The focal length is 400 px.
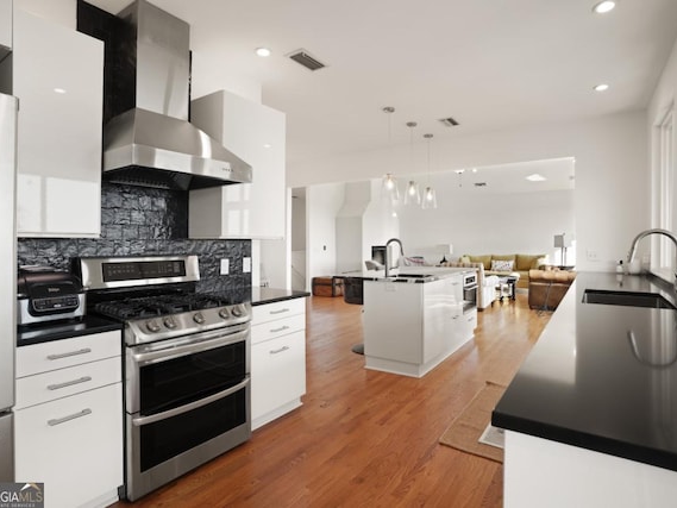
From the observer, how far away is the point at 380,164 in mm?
5771

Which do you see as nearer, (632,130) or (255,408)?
(255,408)

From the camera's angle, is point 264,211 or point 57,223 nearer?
point 57,223

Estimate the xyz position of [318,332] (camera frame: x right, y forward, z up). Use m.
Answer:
(-0.28, 5.49, -1.09)

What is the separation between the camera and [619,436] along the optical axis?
63 cm

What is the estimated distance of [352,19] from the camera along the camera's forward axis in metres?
2.47

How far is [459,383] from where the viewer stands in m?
3.48

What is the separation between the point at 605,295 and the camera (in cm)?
274

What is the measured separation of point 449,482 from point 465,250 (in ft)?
33.4

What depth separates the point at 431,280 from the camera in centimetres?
381

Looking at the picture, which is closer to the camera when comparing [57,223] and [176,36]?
[57,223]

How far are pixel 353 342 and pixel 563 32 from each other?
3.71 meters

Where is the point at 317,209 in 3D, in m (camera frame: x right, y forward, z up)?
(-0.53, 9.97, 1.11)

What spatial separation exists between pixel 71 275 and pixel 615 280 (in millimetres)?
4021

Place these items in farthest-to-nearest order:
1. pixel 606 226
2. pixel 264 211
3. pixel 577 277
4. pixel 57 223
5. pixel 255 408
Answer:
pixel 606 226
pixel 577 277
pixel 264 211
pixel 255 408
pixel 57 223

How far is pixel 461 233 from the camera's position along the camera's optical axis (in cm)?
1167

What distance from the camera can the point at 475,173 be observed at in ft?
29.4

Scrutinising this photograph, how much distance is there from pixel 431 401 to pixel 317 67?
2.80 meters

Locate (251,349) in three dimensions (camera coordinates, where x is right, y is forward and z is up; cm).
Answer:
(-55, 251, -60)

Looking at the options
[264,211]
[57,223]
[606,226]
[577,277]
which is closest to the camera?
[57,223]

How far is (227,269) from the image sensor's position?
10.3ft

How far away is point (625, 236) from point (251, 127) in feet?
13.3

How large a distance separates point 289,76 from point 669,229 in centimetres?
354
